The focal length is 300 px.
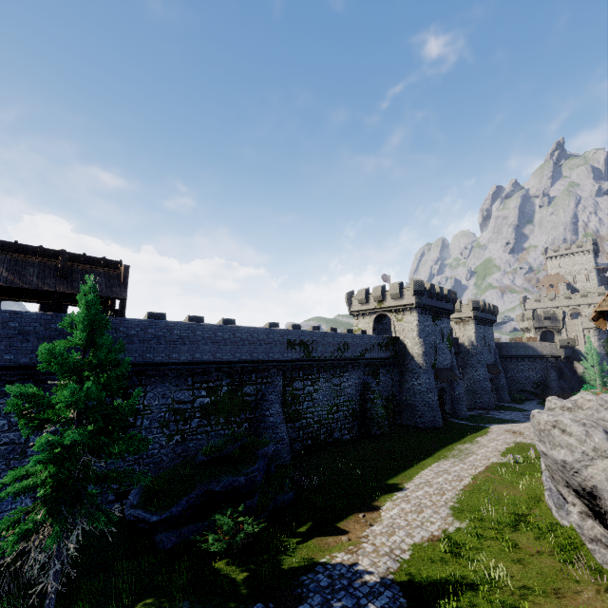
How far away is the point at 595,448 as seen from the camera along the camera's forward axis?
9.58 metres

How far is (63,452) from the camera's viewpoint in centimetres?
905

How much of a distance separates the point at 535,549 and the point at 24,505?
21.6 metres

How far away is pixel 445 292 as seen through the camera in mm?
41375

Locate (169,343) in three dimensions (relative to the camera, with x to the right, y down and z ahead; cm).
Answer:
(-838, 246, 1895)

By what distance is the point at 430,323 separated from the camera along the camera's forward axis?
3875 centimetres

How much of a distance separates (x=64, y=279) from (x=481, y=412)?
163 ft

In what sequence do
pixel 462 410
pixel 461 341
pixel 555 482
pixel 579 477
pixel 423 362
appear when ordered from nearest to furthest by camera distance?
pixel 579 477, pixel 555 482, pixel 423 362, pixel 462 410, pixel 461 341

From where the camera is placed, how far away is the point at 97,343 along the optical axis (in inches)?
402

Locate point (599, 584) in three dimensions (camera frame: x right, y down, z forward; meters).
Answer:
(9.69, 9.19, 9.95)

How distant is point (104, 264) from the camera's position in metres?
18.9

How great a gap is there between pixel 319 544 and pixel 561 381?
63865mm

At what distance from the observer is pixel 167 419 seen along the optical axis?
18.8 m

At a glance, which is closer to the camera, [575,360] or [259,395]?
[259,395]

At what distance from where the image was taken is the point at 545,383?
57.9m

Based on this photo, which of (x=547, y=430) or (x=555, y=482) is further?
(x=555, y=482)

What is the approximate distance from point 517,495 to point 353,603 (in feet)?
39.4

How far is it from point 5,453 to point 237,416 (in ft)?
39.9

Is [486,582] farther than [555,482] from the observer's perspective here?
No

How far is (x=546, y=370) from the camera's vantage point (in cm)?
5819

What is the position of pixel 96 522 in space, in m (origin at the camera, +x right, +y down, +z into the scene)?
(-5.72, 6.04, 8.38)

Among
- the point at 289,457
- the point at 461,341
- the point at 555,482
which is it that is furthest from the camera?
the point at 461,341

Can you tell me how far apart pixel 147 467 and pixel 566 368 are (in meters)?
70.3
